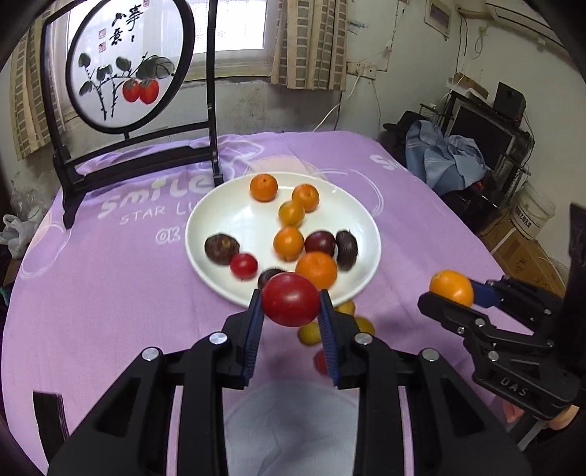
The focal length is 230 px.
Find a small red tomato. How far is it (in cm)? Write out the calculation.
Position in the image: (243, 265)
Endpoints: (230, 266), (258, 266)
Apparent size = 258 - 230 = 28 px
Actual size ≈ 3.1 cm
Depth = focal length * actual size / apparent size = 230 * 3.1 / 28 = 25.5 cm
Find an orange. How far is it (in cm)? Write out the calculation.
Position in the image: (318, 266)
Endpoints: (302, 256), (335, 280)
Apparent size = sqrt((335 - 302)^2 + (280 - 256)^2) = 41 px
Actual size ≈ 4.4 cm
Depth = focal length * actual size / apparent size = 230 * 4.4 / 41 = 24.7 cm
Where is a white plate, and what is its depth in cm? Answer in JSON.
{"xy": [229, 210], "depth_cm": 32.9}
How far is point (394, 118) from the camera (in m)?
1.138
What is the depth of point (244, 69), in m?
0.751
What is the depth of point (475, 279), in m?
0.279
